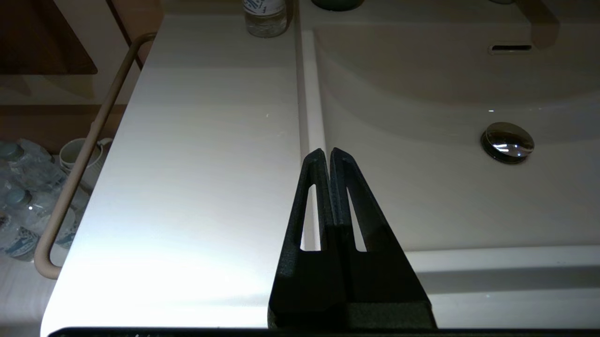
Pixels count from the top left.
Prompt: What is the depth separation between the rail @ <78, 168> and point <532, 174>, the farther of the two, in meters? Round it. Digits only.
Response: 0.08

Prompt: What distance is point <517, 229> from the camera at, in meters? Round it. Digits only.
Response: 0.36

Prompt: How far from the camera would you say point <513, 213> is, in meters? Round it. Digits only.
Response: 0.38

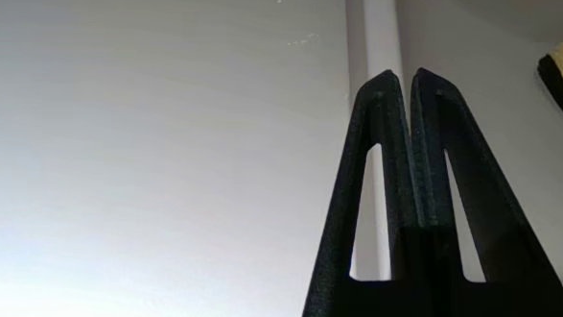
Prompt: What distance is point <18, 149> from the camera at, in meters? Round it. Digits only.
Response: 0.32

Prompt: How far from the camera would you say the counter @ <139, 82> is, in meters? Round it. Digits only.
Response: 0.34

